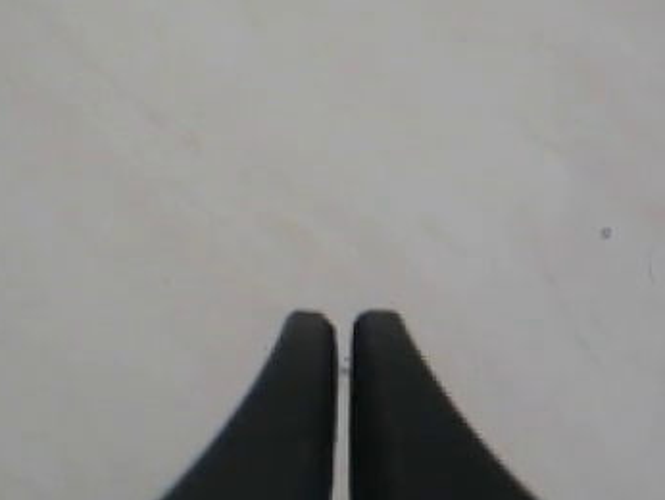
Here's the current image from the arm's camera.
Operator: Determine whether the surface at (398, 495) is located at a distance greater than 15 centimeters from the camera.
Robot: No
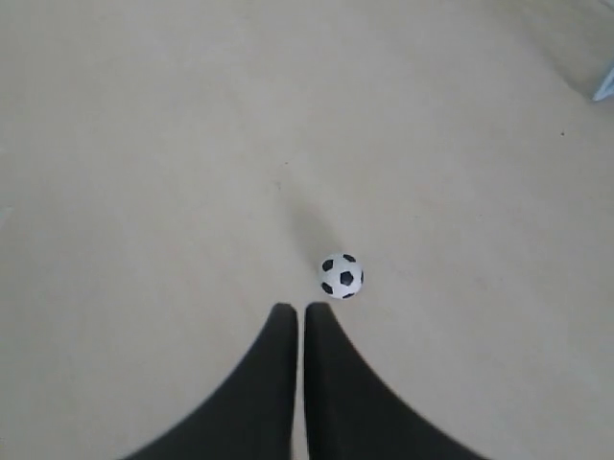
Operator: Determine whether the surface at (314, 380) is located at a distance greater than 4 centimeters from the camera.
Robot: Yes
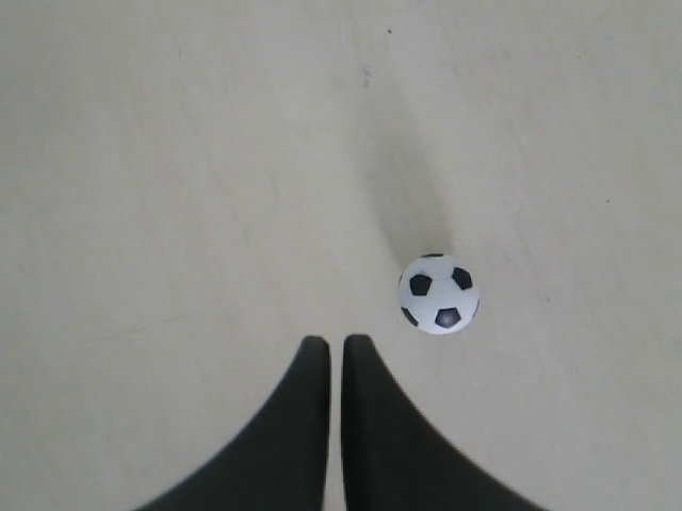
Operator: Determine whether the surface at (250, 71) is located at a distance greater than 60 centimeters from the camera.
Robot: No
